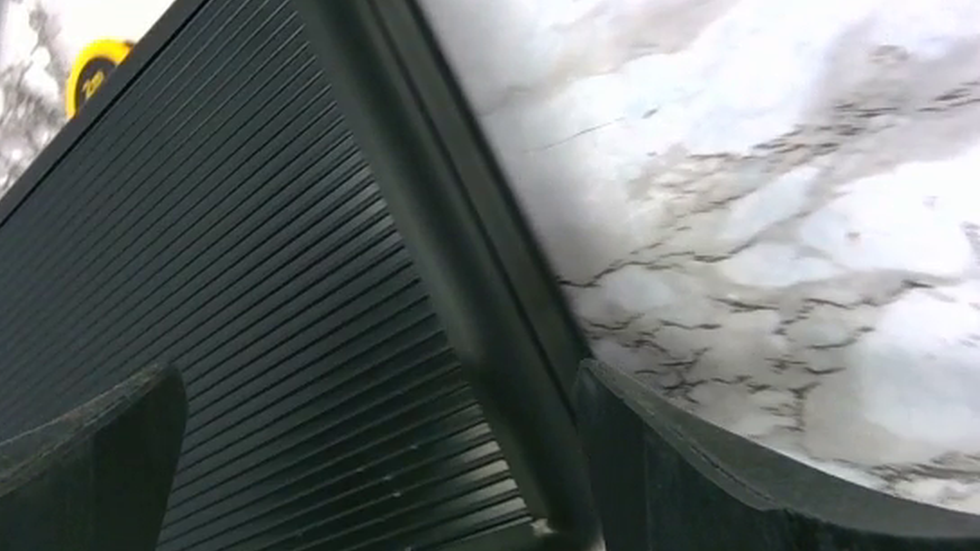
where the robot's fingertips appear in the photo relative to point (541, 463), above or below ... above
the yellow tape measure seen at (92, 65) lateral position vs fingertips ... 13.8 cm left
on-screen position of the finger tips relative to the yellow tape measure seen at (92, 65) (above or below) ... below
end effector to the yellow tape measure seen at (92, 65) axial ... 20.7 cm
